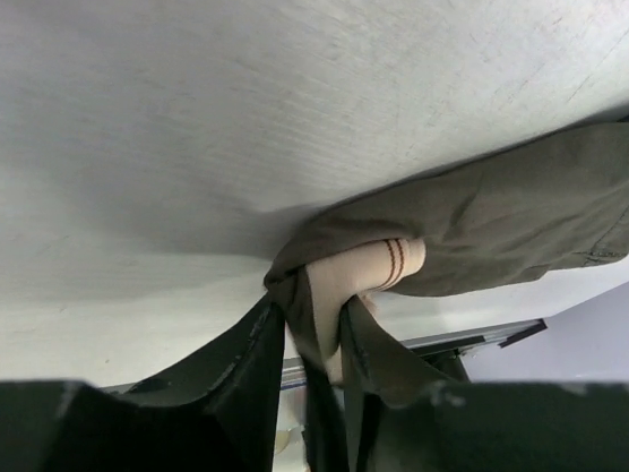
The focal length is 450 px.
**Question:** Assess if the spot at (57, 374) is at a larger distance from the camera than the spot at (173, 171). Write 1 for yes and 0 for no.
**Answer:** 1

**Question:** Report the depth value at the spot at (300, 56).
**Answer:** about 0.084 m

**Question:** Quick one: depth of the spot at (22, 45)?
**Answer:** about 0.066 m

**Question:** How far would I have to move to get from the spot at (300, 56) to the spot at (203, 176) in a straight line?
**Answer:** about 0.038 m

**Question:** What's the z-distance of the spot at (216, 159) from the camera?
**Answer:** about 0.102 m

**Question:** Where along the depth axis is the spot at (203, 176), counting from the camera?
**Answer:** about 0.106 m

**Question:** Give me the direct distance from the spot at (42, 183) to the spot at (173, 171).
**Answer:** about 0.026 m

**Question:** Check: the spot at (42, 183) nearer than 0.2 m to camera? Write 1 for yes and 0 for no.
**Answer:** 1

